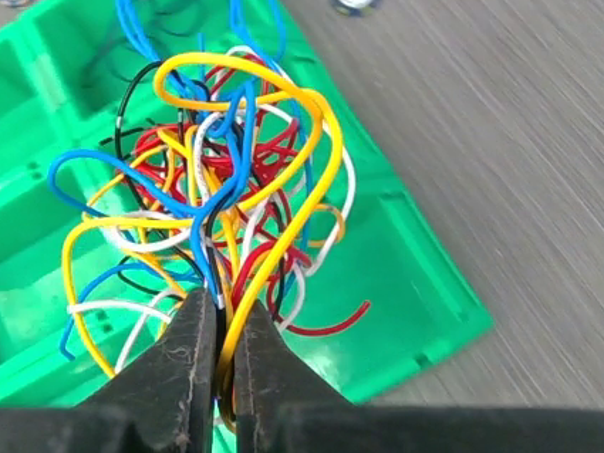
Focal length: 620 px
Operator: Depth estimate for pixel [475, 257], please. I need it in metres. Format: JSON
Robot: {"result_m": 0.447}
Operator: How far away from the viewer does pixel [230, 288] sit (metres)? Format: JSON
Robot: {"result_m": 0.140}
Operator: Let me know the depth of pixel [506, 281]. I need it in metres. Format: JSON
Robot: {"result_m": 0.441}
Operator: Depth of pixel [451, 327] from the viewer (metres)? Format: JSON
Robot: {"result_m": 0.407}
